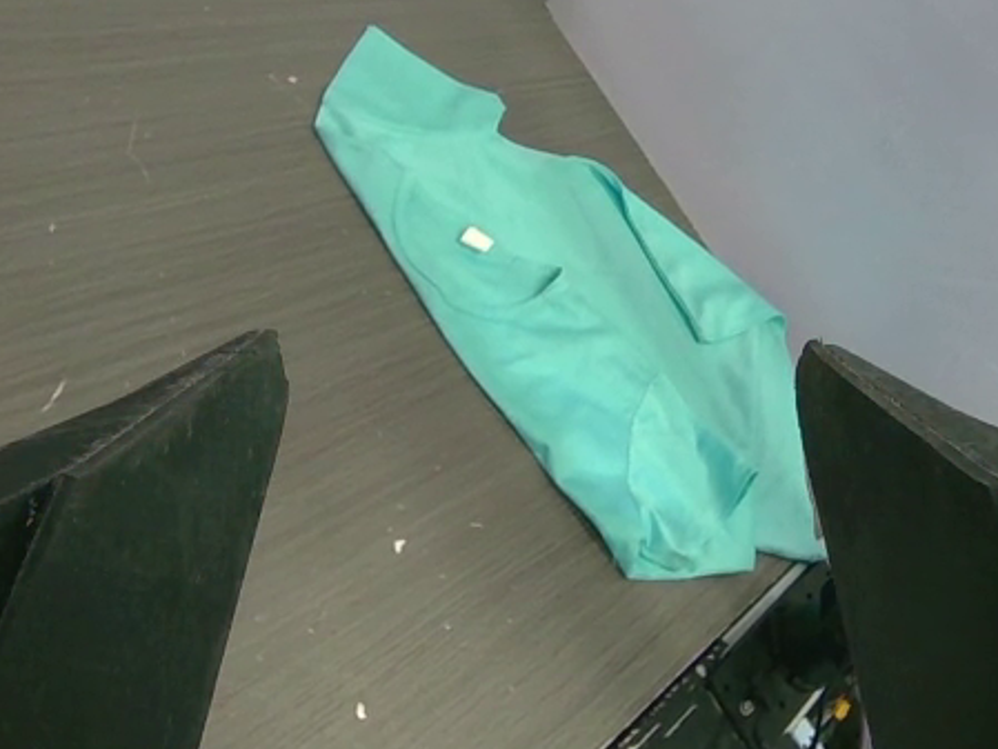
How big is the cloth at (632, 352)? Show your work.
Physical span ~ 63.3 cm
Edges: (385, 34), (790, 556)
Span in the image = sqrt((790 - 385)**2 + (556 - 34)**2) = 661 px
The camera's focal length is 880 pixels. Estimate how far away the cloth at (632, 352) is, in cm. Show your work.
Depth = focal length * physical span / span in the image = 880 * 63.3 / 661 = 84.3 cm
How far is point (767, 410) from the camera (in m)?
0.87
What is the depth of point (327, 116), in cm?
77.6
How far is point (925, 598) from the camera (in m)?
0.10
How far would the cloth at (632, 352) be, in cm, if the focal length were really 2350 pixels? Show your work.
Depth = focal length * physical span / span in the image = 2350 * 63.3 / 661 = 225.0 cm
